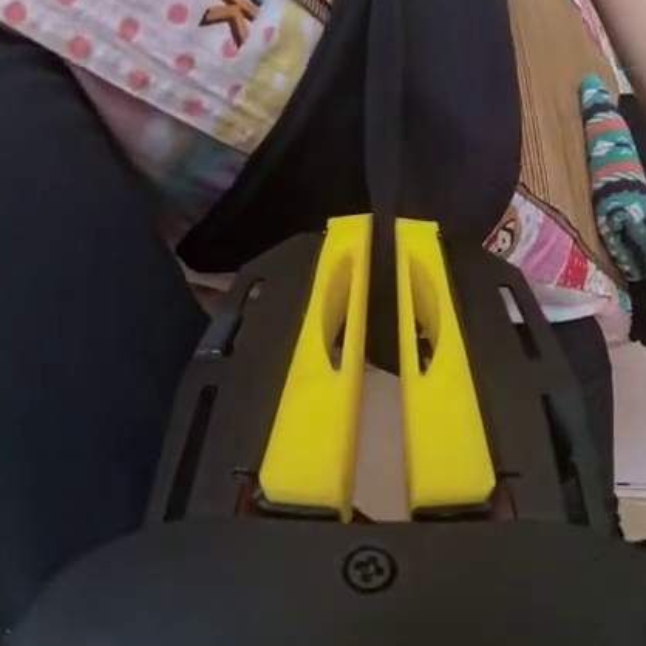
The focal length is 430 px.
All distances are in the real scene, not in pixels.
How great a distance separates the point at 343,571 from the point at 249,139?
19.6 centimetres

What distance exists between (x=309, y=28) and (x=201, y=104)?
0.068 m

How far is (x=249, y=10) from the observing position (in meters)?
0.163

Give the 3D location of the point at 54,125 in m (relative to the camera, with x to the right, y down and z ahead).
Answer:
(-0.103, -0.067, 0.136)

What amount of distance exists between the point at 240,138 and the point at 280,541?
0.189m

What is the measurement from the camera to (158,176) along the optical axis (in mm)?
209

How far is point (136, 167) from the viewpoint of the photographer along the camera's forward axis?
0.201 meters

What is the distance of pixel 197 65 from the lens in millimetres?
165

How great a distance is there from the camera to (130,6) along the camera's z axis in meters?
0.135

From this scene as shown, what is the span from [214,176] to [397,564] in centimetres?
20.5

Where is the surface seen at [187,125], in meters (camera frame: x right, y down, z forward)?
(-0.066, -0.088, 0.185)

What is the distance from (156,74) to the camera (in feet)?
0.523

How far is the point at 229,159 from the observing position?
20.9 cm

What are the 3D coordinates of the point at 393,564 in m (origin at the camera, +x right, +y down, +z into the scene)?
(0.008, 0.033, 0.055)

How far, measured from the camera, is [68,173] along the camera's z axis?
0.459ft

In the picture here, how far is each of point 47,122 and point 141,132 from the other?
53mm

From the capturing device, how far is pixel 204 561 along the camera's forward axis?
0.057 m

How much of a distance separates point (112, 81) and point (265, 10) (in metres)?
0.078
